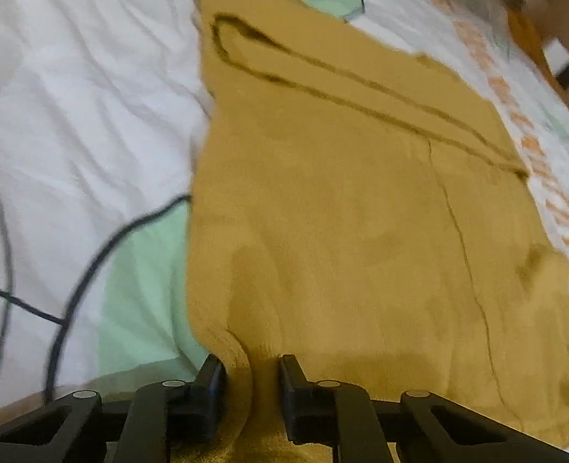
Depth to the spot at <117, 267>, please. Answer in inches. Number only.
5.9

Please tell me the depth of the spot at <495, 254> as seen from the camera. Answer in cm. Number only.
28.3

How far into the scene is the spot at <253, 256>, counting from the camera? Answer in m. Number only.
0.176

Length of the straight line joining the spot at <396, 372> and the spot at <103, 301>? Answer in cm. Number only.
13.7

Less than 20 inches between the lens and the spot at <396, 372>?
Yes

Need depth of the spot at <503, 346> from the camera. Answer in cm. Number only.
23.0

